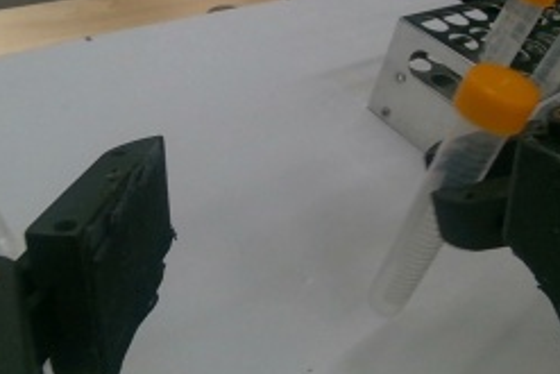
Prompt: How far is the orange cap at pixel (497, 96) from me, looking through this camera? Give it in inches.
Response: 5.2 in

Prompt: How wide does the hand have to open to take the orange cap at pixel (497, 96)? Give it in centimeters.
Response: 2.0 cm

